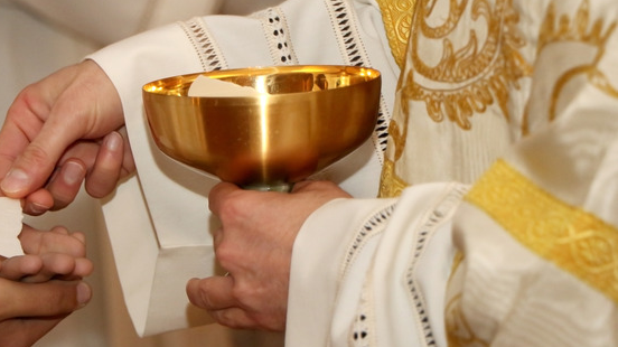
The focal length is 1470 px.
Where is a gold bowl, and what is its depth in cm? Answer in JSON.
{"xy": [265, 122], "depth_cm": 90.4}
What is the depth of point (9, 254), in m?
1.060
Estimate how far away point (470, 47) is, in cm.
92.9
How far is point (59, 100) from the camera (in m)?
1.094
